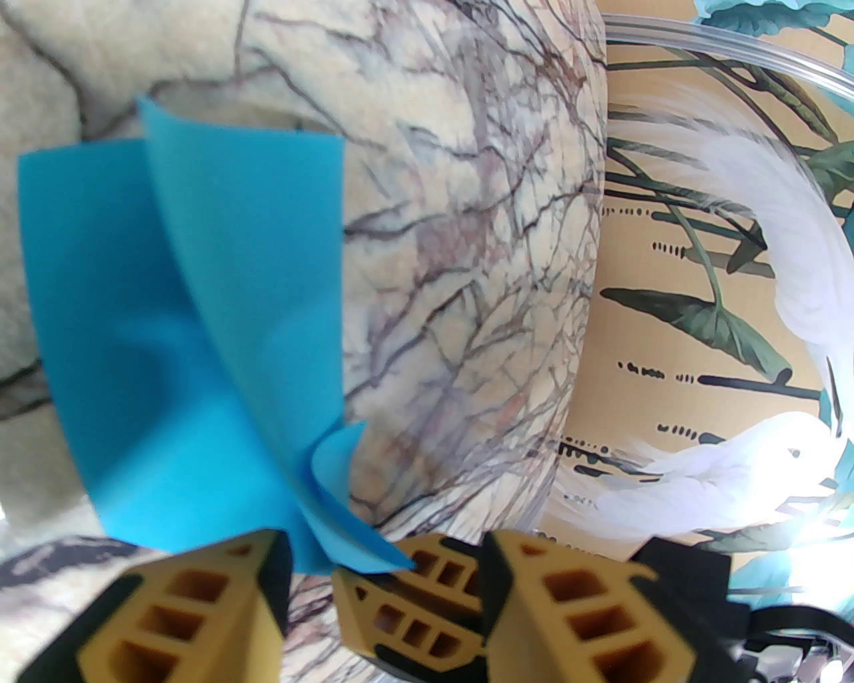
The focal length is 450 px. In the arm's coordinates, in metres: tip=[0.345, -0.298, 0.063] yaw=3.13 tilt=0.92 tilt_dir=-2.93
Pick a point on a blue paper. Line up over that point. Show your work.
Blue paper: pixel (194, 366)
Where the gripper would land: (224, 453)
Offset right in the image ≈ -0.005 m
Offset up in the image ≈ 0.029 m
Image right, in the arm's axes = (cos(yaw), sin(yaw)) = (cos(3.13), sin(3.13)) = (-1.000, 0.012)
Image up, in the arm's axes = (-sin(yaw), cos(yaw)) = (-0.012, -1.000)
Move = offset right × image right + offset up × image up = -0.005 × (-1.000, 0.012) + 0.029 × (-0.012, -1.000) = (0.005, -0.029) m
New position = tip + move = (0.345, -0.298) + (0.005, -0.029) = (0.350, -0.327) m
Distance to move = √(0.005² + (-0.029)²) = 0.029 m
Lined up before the move (within 0.02 m)? 0.029 ≥ 0.02, so no
